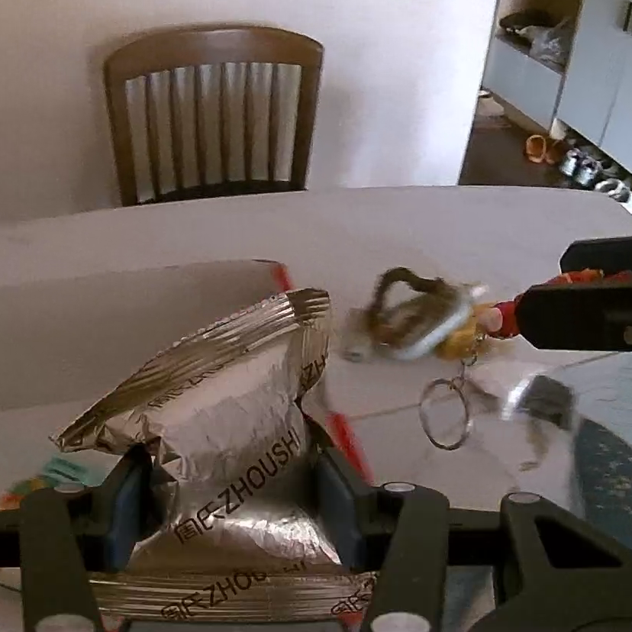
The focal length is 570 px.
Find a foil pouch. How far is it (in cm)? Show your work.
Position in the image: (211, 409)
Edges: (191, 336), (199, 571)
Size in the image = √((199 − 191)² + (571 − 336)²) = 235 px
Actual size ≈ 6.4 cm
Depth = focal length × actual size / size in the image = 570 × 6.4 / 235 = 15.5 cm
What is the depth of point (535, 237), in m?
0.587
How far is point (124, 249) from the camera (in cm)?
54.5
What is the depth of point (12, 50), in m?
0.999
